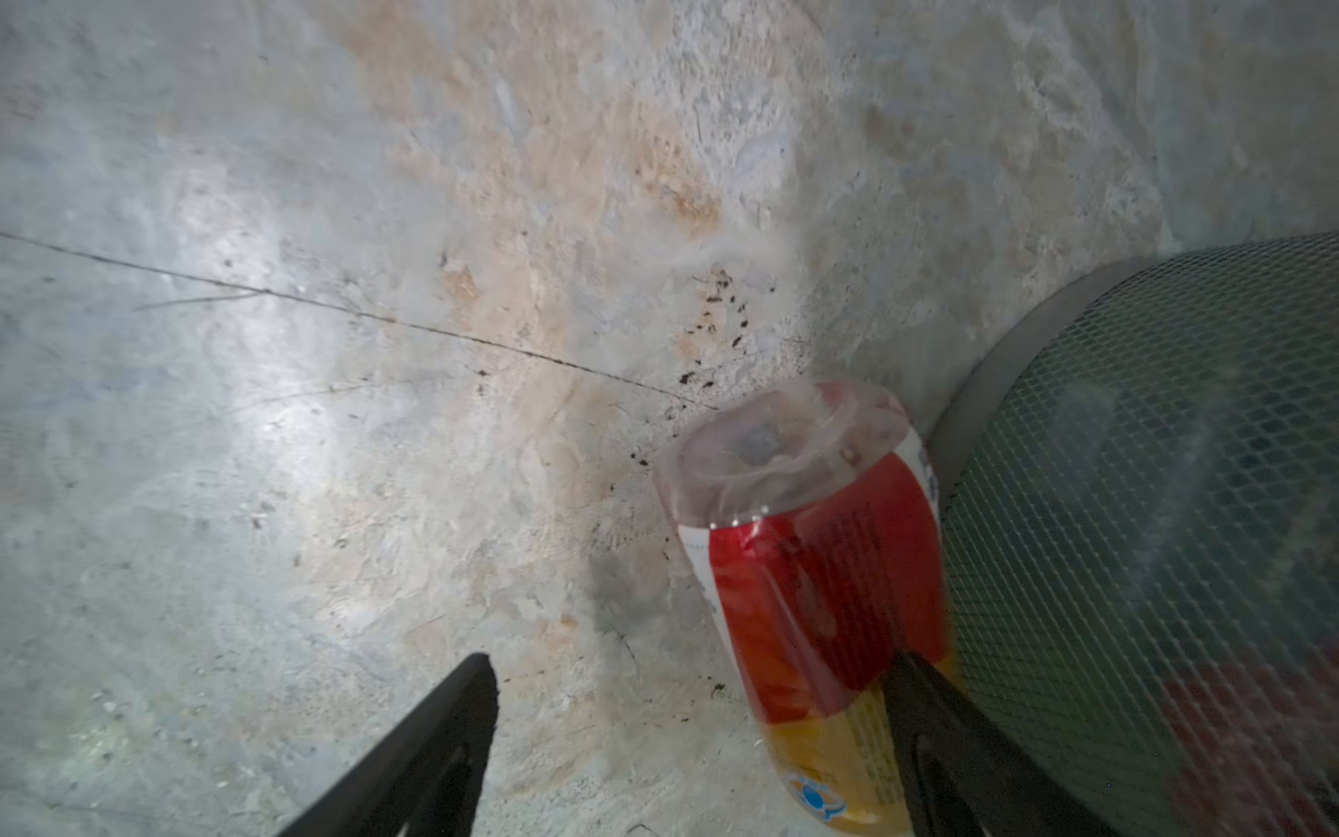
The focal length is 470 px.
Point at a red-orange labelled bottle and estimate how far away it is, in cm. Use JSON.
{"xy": [812, 581], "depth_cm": 8.7}
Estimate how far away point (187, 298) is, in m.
0.103
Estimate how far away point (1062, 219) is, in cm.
15.3
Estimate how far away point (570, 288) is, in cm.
12.2
